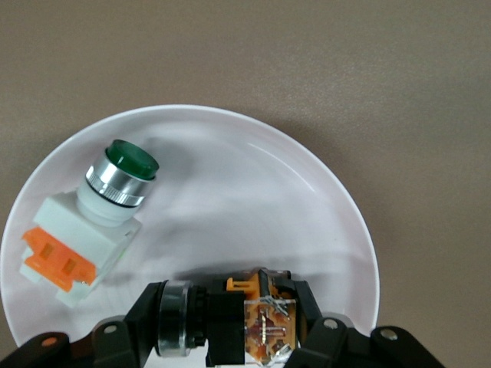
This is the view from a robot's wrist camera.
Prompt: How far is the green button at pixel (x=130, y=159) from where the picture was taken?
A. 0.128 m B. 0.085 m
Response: A

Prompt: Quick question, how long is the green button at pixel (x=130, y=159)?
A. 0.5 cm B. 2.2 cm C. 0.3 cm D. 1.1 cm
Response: B

